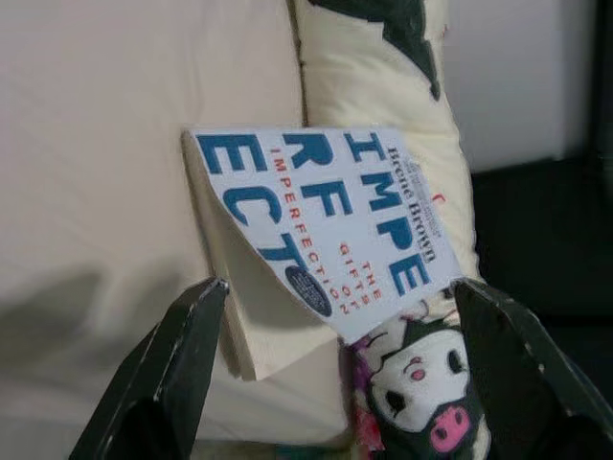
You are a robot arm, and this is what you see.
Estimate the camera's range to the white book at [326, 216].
~0.259 m
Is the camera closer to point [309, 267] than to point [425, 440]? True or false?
true
